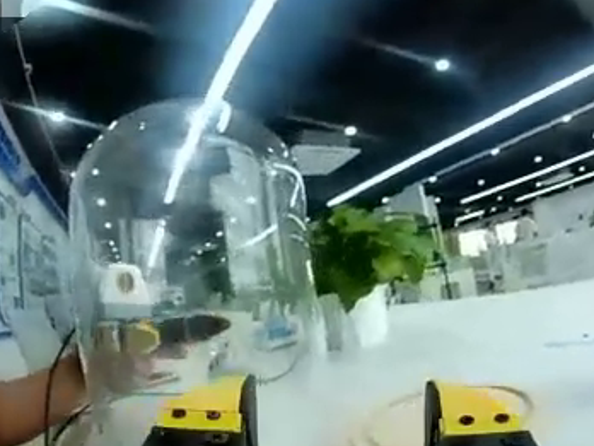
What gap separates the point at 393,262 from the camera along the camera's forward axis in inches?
27.21

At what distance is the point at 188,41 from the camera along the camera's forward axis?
2556mm

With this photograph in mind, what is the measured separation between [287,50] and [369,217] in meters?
2.602

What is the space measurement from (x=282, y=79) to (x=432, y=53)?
1435 mm

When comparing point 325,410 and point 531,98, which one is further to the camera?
point 531,98

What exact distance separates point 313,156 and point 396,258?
3879mm

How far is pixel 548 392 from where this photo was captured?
261 millimetres

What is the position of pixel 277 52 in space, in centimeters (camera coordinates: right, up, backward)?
(-20.0, 146.1, -287.0)

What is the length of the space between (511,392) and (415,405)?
3.68 inches

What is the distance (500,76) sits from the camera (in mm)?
3116

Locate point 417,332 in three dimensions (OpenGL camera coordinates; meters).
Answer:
(0.279, -0.263, -0.797)

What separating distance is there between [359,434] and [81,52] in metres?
3.278

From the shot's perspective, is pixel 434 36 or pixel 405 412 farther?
pixel 434 36

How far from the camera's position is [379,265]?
2.221ft

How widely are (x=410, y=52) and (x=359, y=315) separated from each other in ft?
9.520

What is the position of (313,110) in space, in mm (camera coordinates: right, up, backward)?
(159, 1202, -3737)

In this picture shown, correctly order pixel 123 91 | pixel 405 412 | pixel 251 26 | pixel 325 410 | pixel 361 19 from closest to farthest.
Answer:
1. pixel 405 412
2. pixel 325 410
3. pixel 251 26
4. pixel 361 19
5. pixel 123 91

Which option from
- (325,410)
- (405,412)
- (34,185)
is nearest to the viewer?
(405,412)

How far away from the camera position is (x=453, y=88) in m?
3.381

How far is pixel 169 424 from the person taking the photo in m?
0.078

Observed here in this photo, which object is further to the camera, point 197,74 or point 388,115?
point 388,115

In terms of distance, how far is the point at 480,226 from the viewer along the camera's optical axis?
5505 millimetres

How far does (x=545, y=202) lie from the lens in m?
4.833
